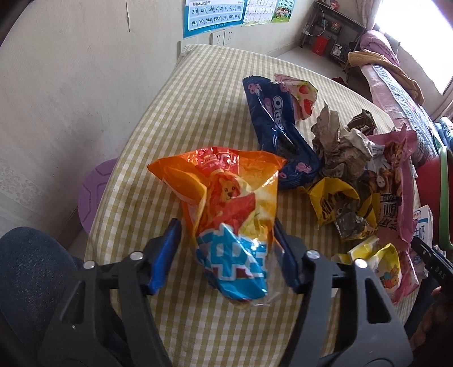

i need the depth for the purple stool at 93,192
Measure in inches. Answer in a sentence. The purple stool at 93,192 is at a depth of 13.8 inches.
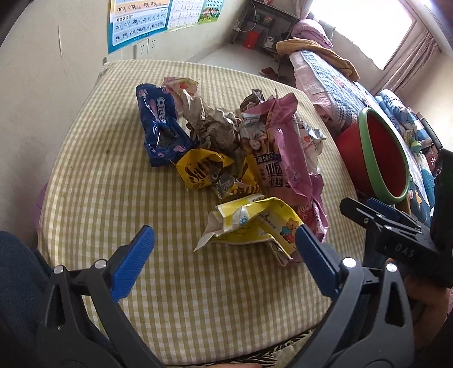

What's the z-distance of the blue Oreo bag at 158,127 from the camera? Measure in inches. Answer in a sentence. The blue Oreo bag at 158,127 lies at roughly 8.4 inches from the camera.
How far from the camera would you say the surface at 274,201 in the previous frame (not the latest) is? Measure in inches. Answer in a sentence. The surface at 274,201 in the previous frame (not the latest) is at a depth of 4.1 inches.
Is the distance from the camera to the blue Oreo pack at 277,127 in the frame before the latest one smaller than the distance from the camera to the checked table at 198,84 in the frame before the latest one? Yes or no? yes
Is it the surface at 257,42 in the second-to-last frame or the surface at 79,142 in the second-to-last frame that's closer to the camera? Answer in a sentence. Between the surface at 79,142 in the second-to-last frame and the surface at 257,42 in the second-to-last frame, the nearer to the camera turns out to be the surface at 79,142 in the second-to-last frame.
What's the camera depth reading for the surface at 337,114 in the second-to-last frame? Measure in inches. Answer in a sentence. The estimated depth of the surface at 337,114 in the second-to-last frame from the camera is 5.3 inches.
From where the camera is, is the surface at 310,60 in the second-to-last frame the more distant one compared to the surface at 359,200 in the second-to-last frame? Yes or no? yes
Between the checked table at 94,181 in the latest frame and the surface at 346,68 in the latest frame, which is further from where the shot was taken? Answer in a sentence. Checking the surface at 346,68 in the latest frame against the checked table at 94,181 in the latest frame, the farther from the camera turns out to be the surface at 346,68 in the latest frame.
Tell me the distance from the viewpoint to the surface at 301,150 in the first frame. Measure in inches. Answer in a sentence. Along the camera's viewing axis, the surface at 301,150 in the first frame is 6.7 inches out.
